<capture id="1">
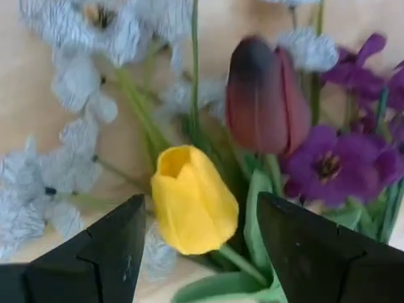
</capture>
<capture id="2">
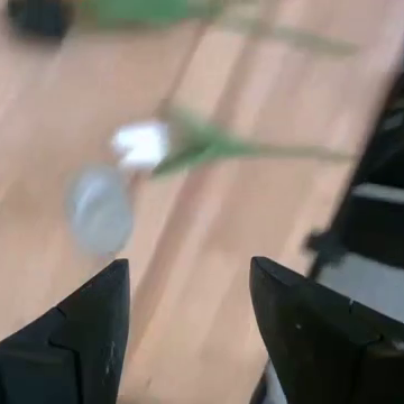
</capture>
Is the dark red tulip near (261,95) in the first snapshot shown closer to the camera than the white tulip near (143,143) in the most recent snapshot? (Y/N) Y
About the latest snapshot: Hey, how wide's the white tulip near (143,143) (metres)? 0.051 m
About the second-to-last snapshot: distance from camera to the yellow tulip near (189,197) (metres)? 0.099 m
